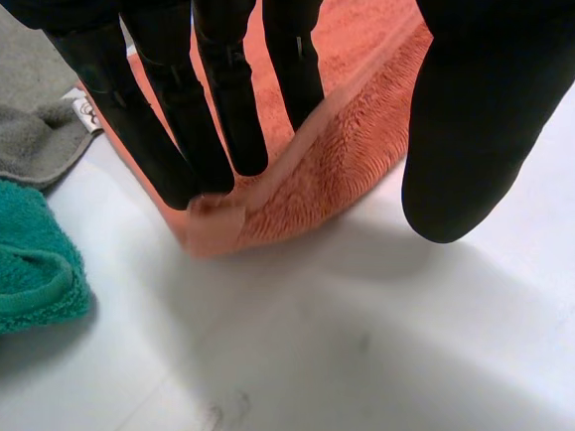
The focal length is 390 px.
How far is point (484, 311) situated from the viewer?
109 mm

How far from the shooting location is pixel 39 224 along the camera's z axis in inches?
8.53

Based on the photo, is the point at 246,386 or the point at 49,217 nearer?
the point at 246,386

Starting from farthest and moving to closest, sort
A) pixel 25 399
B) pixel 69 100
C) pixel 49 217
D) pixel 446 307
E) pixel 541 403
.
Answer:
pixel 69 100
pixel 49 217
pixel 25 399
pixel 446 307
pixel 541 403

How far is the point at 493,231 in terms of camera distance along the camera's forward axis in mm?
124

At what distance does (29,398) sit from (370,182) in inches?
6.24

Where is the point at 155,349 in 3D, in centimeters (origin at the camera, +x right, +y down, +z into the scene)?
(-5.0, 5.1, 14.5)

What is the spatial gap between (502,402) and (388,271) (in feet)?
0.154

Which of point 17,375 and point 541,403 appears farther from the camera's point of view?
point 17,375

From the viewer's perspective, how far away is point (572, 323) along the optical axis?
0.332 feet

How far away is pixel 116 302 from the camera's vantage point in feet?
0.564

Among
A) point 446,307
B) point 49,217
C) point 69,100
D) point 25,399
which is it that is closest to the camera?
point 446,307

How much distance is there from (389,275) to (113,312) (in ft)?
0.392

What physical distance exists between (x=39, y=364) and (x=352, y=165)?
153mm

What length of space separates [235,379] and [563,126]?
5.82 inches

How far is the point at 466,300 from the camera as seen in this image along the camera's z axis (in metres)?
0.113

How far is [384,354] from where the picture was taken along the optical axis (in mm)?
110

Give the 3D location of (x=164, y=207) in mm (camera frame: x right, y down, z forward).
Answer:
(-66, -4, 208)

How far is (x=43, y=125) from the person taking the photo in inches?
14.39

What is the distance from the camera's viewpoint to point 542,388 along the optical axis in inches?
3.68

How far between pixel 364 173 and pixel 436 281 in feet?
0.162

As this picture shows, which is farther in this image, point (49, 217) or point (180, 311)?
point (49, 217)

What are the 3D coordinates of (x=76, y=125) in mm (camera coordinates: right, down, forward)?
(-190, -81, 351)
